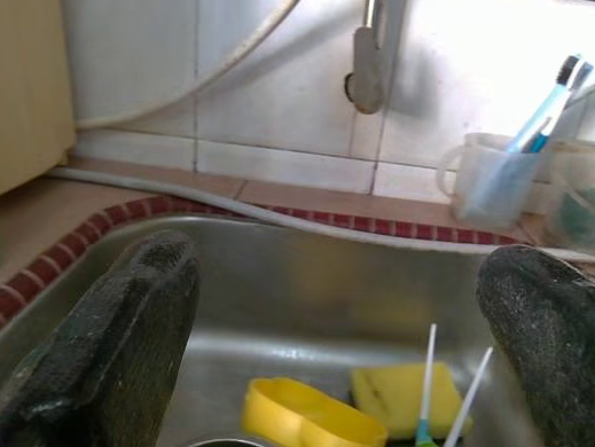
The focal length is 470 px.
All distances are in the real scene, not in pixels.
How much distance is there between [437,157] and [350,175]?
0.092m

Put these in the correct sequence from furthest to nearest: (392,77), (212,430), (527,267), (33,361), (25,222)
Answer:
(392,77), (212,430), (25,222), (527,267), (33,361)

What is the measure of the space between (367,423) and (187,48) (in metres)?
0.372

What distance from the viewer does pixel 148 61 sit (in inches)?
17.96

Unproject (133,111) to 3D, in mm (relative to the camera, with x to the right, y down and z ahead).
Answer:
(-166, -113, 470)

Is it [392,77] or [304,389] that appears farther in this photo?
[392,77]

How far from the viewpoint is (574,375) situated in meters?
0.071

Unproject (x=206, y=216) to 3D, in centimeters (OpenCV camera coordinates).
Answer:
(-8.3, -0.7, 42.5)

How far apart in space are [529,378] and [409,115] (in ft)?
1.329

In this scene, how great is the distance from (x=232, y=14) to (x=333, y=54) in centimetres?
10.1

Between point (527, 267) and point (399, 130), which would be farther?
point (399, 130)

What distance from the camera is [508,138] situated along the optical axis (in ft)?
1.487

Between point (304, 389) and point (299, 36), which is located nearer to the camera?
point (304, 389)

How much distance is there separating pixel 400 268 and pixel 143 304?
0.371 m

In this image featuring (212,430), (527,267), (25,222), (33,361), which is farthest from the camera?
(212,430)

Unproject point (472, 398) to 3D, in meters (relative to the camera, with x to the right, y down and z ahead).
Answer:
(0.156, 0.155, 0.404)

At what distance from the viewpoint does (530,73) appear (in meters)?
0.432

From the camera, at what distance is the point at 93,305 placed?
0.230 feet

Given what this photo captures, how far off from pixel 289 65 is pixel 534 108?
0.243 m

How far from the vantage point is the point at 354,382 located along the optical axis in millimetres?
426

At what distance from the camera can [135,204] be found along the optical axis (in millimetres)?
415

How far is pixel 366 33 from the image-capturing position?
36.4cm

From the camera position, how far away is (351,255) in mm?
421
